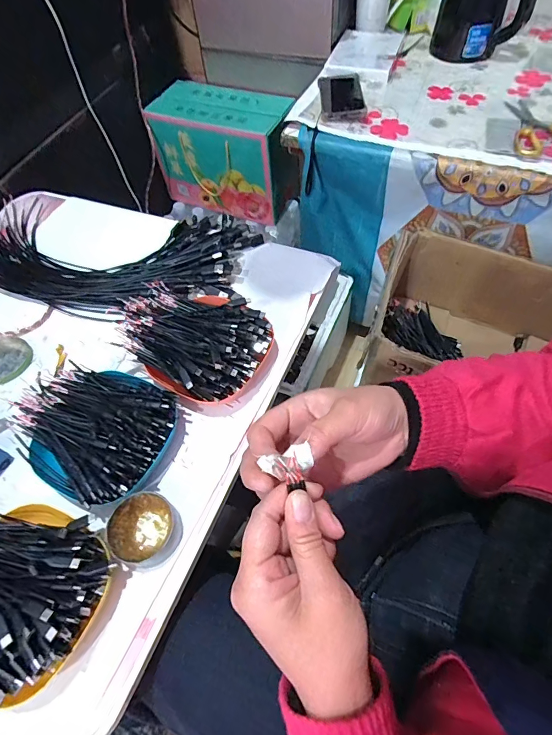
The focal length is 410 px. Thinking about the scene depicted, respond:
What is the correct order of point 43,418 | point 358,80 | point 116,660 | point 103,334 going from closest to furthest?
point 116,660 < point 43,418 < point 103,334 < point 358,80

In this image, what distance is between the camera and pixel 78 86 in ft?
2.49

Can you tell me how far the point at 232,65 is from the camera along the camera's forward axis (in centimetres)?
93.4

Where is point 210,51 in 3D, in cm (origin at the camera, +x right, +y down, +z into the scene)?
(-14.9, -72.0, 92.2)

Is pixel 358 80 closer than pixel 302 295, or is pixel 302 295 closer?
pixel 302 295

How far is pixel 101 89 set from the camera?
0.81 metres

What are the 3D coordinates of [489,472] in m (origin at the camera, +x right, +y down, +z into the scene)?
(0.183, 0.090, 0.347)

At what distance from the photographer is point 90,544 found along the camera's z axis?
0.36 metres

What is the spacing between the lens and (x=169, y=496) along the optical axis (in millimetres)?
414

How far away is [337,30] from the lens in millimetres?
829

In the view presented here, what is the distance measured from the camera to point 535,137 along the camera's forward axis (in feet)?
2.16

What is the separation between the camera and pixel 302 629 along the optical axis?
21.6 centimetres

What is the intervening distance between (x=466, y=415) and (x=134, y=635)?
339 mm

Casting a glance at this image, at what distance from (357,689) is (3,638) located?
266 mm

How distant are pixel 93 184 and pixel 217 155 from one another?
286 millimetres

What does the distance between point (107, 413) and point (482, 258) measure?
0.69 meters

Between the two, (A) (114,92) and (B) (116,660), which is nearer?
(B) (116,660)

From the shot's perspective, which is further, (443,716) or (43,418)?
(43,418)

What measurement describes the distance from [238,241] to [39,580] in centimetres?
46.2

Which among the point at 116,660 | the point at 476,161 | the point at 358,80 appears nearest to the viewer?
the point at 116,660

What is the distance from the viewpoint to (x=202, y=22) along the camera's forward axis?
875 millimetres

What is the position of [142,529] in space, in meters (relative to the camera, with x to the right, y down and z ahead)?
(-0.131, 0.159, 0.399)

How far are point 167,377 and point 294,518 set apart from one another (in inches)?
9.76
